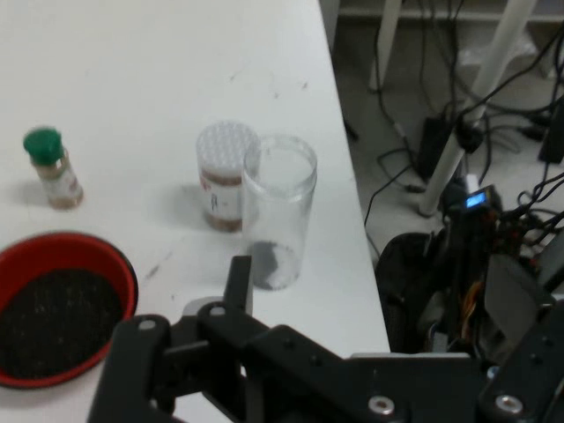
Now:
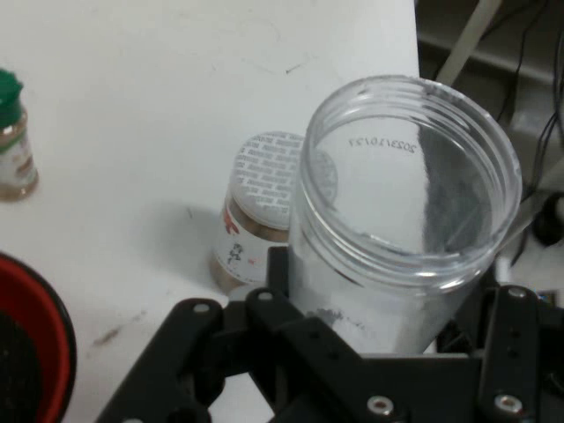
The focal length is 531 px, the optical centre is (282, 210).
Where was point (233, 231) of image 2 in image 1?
[208, 187]
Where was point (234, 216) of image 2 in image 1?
[206, 178]
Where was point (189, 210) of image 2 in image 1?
[183, 187]
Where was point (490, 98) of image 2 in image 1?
[434, 41]
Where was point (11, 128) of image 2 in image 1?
[59, 161]
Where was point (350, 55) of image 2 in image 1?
[274, 51]
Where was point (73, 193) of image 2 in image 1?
[107, 194]
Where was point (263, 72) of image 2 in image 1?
[214, 81]
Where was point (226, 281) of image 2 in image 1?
[216, 223]
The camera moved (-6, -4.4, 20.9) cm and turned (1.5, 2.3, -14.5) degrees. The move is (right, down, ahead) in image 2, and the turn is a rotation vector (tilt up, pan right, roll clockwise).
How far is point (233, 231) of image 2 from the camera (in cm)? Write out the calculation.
Match in image 1: (208, 187)
Lens distortion: small
Corrected for the turn = (208, 187) rotated by (-1.5, -2.3, 14.5) degrees = (193, 180)
Shift in y = 180 − 231 = -51 px
Pixels from centre = 180 − 210 = -30 px
Depth = (focal length × move down − pixels from centre × move ahead) ÷ shift = (531 × (-4.4) − (-30) × 20.9) ÷ (-51) = (-2336.4 − (-627)) ÷ (-51) = -1709.4 ÷ (-51) = 33.5 cm
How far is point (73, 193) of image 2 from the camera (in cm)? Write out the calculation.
Match in image 1: (107, 194)
Lens distortion: small
Corrected for the turn = (107, 194) rotated by (-1.5, -2.3, 14.5) degrees = (92, 161)
Shift in y = 161 − 193 = -32 px
Pixels from centre = 161 − 210 = -49 px
Depth = (focal length × move down − pixels from centre × move ahead) ÷ shift = (531 × (-4.4) − (-49) × 20.9) ÷ (-32) = (-2336.4 − (-1024.1)) ÷ (-32) = -1312.3 ÷ (-32) = 41.0 cm
